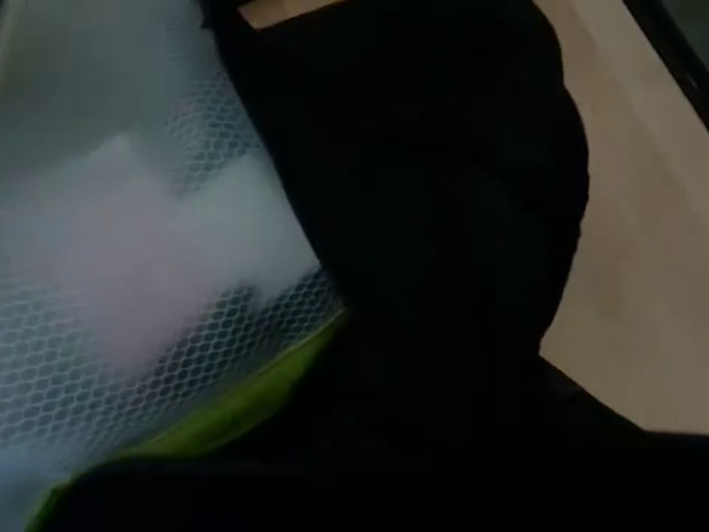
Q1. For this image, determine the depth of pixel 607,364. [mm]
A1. Approximately 289 millimetres.

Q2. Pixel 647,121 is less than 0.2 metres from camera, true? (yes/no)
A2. No.

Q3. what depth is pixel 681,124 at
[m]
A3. It's about 0.311 metres away.

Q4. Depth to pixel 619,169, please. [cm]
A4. About 31.8 centimetres.

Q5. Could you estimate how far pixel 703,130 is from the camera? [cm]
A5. Roughly 30.5 centimetres from the viewpoint.

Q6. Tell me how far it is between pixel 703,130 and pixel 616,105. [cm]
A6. roughly 6.1 centimetres

